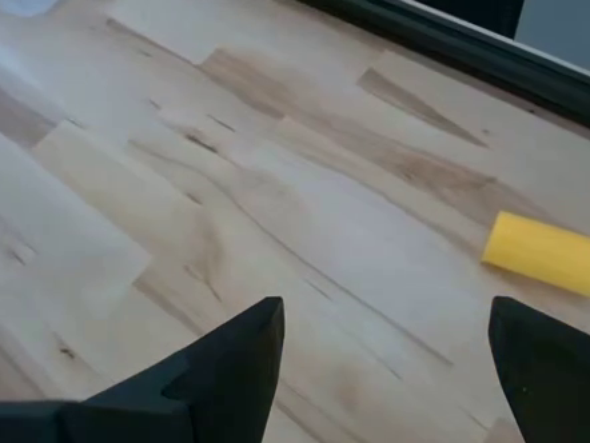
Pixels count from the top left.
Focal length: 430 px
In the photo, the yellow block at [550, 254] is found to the right of the gripper.
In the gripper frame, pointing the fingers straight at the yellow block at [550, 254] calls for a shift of 95 millimeters right and 29 millimeters down.
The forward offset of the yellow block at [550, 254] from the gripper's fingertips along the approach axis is 113 millimeters.
